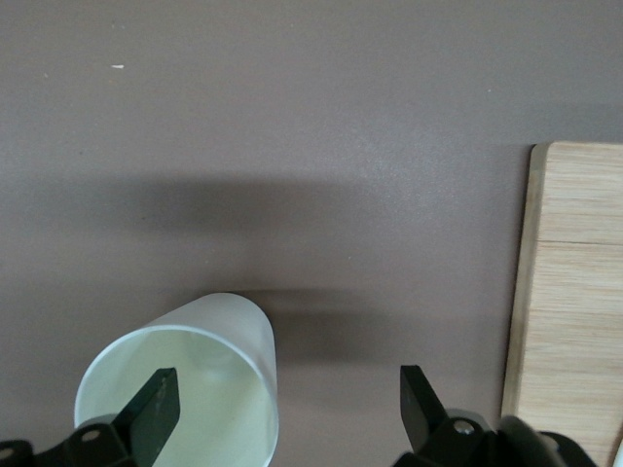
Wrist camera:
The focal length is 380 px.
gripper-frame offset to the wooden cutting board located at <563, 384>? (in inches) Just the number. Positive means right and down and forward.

[5.9, 1.1, 1.5]

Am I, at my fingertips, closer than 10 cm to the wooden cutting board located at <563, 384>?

nope

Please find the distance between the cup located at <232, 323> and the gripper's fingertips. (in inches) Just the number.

1.3

